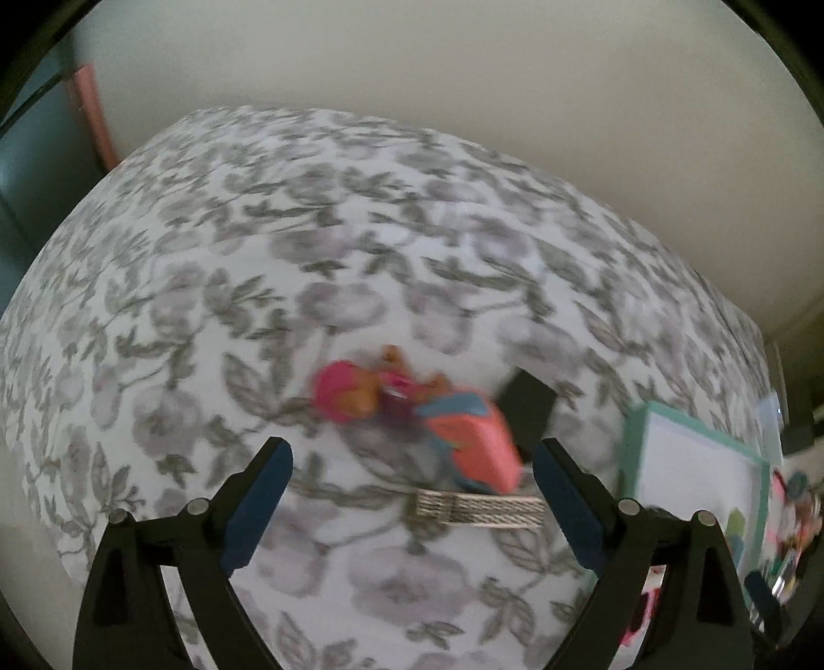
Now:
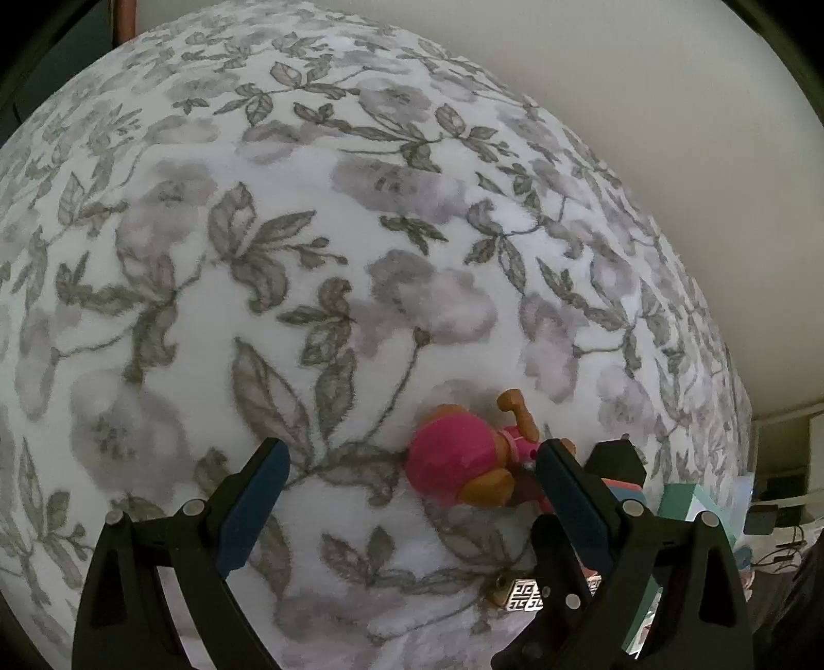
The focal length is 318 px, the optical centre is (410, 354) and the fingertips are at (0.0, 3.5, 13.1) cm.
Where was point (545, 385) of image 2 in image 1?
[435, 343]
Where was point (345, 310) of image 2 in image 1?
[284, 325]
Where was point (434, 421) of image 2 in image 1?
[325, 372]
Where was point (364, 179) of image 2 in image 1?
[289, 245]
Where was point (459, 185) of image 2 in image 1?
[348, 229]
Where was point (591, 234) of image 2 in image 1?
[481, 221]
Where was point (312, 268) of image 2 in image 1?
[263, 306]
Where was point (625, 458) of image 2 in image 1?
[524, 388]
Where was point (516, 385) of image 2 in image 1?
[396, 343]
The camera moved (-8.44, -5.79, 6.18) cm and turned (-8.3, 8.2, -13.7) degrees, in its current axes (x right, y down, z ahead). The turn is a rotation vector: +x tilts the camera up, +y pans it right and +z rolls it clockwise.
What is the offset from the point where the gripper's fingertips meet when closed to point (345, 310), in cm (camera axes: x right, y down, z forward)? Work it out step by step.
In image 1: (284, 325)
Lens distortion: too large to triangulate
Depth ≈ 13.9 cm
Right of the camera = (x - centre x) * depth / focal length = (345 - 410) * 13.9 / 318 = -2.8 cm
Down from the camera = (y - centre y) * depth / focal length = (310 - 354) * 13.9 / 318 = -1.9 cm
From the fingertips = (right, down, depth) - fingertips = (-2.8, -1.9, 13.9) - (0.0, 3.5, 13.1) = (-2.8, -5.4, 0.8) cm
Between the fingers? no
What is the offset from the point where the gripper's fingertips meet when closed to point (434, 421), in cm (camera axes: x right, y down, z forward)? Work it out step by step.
In image 1: (325, 372)
Lens distortion: small
Corrected for the turn = (325, 372) rotated by (8.3, -8.2, 13.7) degrees = (277, 298)
Shift in x = 277 - 434 = -157 px
Pixels from centre = 277 - 410 = -133 px
Depth = (focal length * move right - pixels from centre * move ahead) / shift = (318 * (-8.44) - (-133) * 6.18) / (-157) = (-2683.92 - (-821.94)) / (-157) = -1861.98 / (-157) = 11.9 cm
Right of the camera = (x - centre x) * depth / focal length = (434 - 410) * 11.9 / 318 = 0.9 cm
Down from the camera = (y - centre y) * depth / focal length = (421 - 354) * 11.9 / 318 = 2.5 cm
From the fingertips = (right, down, depth) - fingertips = (0.9, 2.5, 11.9) - (0.0, 3.5, 13.1) = (0.9, -1.0, -1.2) cm
Between the fingers? maybe
